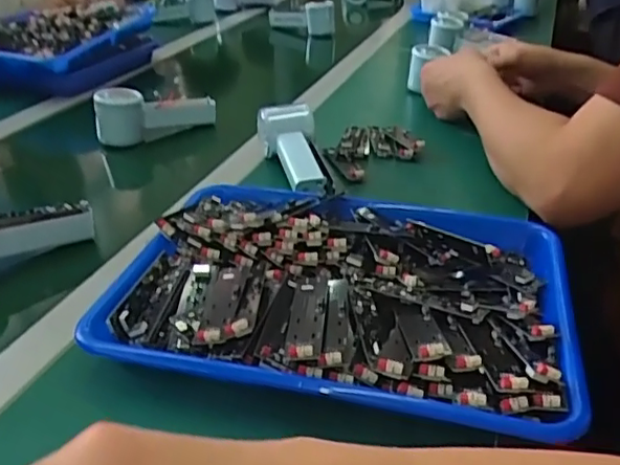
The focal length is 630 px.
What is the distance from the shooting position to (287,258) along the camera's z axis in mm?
502

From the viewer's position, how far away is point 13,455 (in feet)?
1.330

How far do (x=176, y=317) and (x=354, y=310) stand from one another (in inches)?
4.96

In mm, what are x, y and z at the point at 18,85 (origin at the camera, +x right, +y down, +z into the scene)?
(-436, -220, 937)

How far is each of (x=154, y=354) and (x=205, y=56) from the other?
121.9cm

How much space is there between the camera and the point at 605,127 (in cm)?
53.1

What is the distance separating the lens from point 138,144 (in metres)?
0.794

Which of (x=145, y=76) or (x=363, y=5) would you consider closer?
(x=145, y=76)

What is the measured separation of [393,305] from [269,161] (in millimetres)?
316

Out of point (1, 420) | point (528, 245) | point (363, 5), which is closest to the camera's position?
point (1, 420)

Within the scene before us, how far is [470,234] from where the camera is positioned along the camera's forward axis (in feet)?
1.797

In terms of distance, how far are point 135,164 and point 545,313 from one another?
550 millimetres

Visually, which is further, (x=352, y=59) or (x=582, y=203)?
(x=352, y=59)

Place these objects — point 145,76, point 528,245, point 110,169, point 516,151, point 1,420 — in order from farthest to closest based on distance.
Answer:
point 145,76 → point 110,169 → point 516,151 → point 528,245 → point 1,420

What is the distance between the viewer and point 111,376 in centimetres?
41.8

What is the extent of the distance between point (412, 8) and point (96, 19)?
0.817 m

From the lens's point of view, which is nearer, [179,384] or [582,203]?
[179,384]

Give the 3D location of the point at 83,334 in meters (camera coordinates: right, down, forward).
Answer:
(-0.151, 0.068, 0.417)

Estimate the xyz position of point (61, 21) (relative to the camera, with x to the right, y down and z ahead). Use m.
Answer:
(-0.392, -0.333, 0.989)

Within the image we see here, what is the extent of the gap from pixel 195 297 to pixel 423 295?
0.170 m

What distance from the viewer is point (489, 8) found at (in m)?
1.276

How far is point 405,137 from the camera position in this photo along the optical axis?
77.4 centimetres

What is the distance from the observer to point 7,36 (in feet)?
3.326
